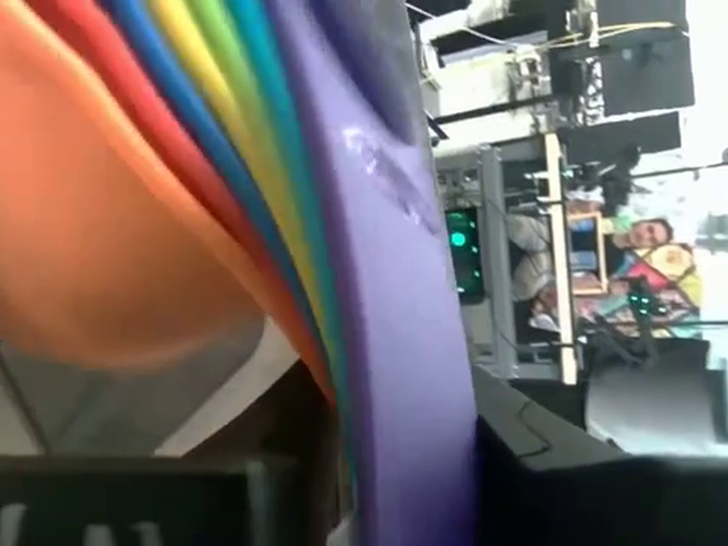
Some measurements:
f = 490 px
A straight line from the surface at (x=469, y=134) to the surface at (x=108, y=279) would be 2683 mm long.
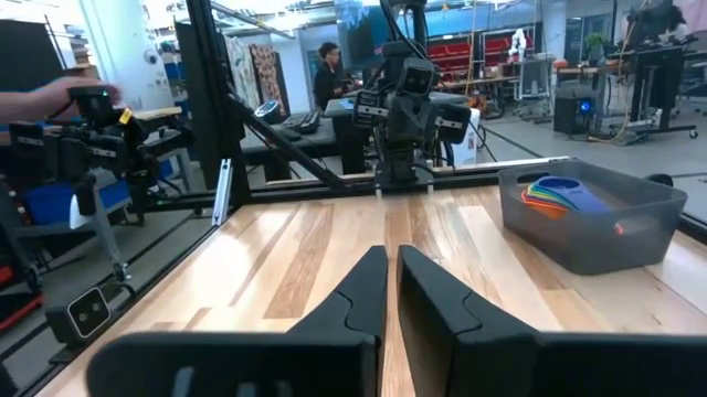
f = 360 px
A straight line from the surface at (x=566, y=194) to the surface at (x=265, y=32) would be 3802 mm long.
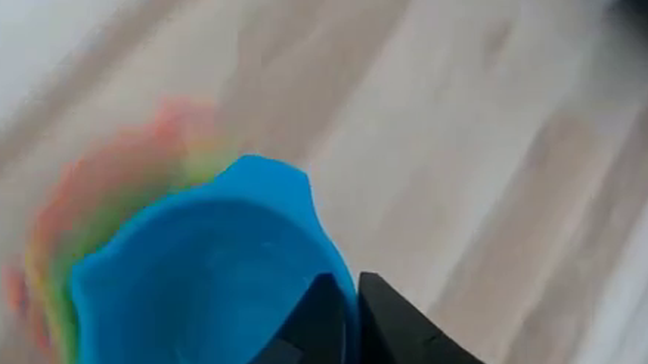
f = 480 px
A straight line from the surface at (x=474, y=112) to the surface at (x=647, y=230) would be 115 mm long.
